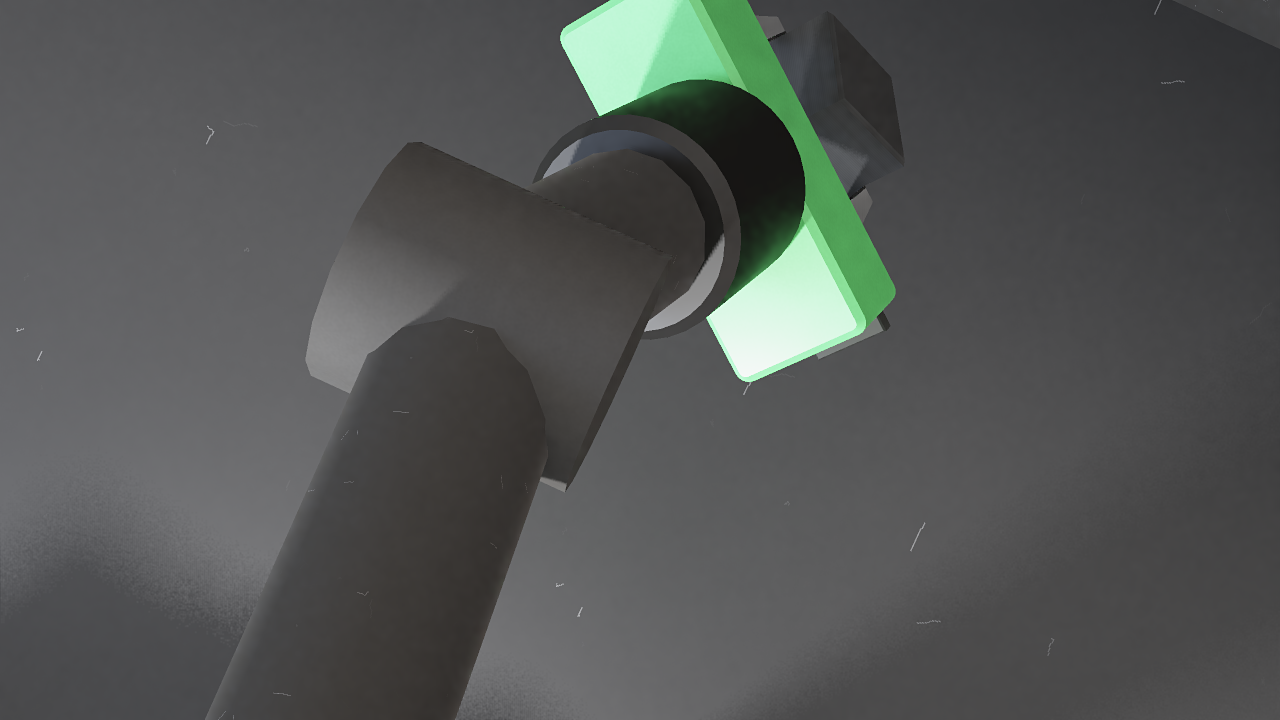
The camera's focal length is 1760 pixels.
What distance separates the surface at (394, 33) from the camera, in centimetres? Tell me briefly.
Approximately 80.6 cm.
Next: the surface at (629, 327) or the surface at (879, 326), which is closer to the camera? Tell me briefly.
It looks like the surface at (629, 327) is nearer.
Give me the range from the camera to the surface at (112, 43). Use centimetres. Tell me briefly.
Approximately 80.6 cm.
